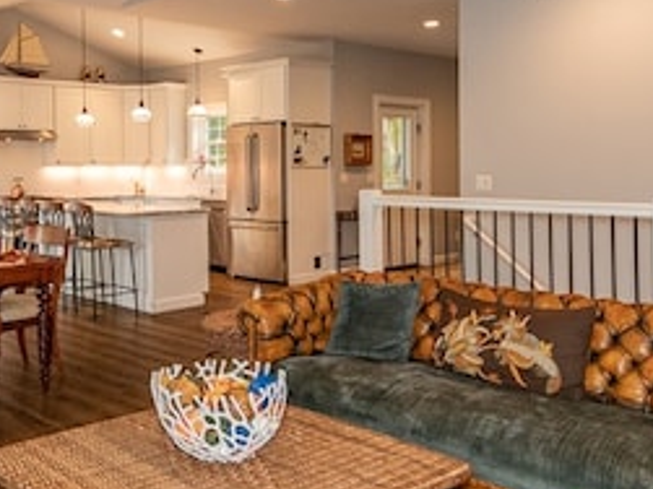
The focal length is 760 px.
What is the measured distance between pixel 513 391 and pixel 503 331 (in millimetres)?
252

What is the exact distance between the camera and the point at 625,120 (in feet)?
15.8

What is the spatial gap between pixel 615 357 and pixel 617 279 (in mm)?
1936

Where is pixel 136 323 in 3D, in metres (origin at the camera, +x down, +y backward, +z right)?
(0.64, -6.21, -1.59)

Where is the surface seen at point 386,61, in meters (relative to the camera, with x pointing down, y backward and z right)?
(-2.19, -9.03, 0.67)

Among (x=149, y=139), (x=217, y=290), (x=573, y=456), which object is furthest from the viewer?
(x=149, y=139)

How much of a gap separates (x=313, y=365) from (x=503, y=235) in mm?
2518

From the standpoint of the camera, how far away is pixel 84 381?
182 inches

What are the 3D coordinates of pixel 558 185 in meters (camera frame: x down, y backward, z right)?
(-0.40, -5.15, 1.44)

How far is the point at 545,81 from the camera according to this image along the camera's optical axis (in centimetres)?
511

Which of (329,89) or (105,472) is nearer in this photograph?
(105,472)

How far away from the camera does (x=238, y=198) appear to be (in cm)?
857

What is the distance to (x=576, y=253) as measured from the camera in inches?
201

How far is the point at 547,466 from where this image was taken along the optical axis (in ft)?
8.63

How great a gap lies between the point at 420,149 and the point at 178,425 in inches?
307

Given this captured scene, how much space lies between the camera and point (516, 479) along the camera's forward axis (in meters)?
2.70

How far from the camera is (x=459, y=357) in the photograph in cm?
329

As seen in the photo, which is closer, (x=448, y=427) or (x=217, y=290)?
(x=448, y=427)

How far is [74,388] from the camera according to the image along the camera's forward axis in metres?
4.46

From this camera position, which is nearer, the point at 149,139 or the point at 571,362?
the point at 571,362

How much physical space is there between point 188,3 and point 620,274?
3792 millimetres

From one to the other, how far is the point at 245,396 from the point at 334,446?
34cm

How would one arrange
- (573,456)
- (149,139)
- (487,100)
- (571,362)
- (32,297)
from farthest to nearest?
1. (149,139)
2. (487,100)
3. (32,297)
4. (571,362)
5. (573,456)
